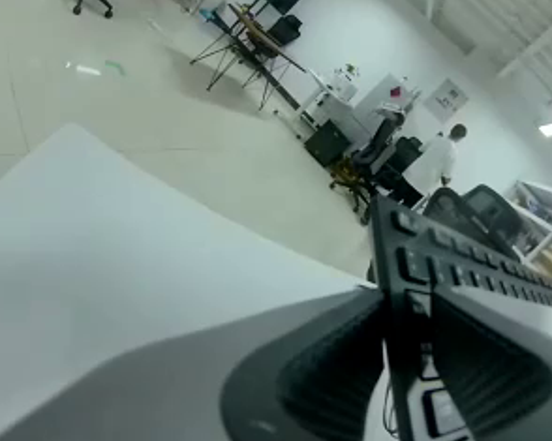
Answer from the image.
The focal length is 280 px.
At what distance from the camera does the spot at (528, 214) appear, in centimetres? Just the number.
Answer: 239.2
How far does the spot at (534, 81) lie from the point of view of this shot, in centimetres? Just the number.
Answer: 232.1
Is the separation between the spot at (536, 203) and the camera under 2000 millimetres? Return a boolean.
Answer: False
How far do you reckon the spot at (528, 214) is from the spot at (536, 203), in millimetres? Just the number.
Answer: 884
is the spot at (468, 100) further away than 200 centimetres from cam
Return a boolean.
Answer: True
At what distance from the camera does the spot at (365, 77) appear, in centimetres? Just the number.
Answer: 370.3
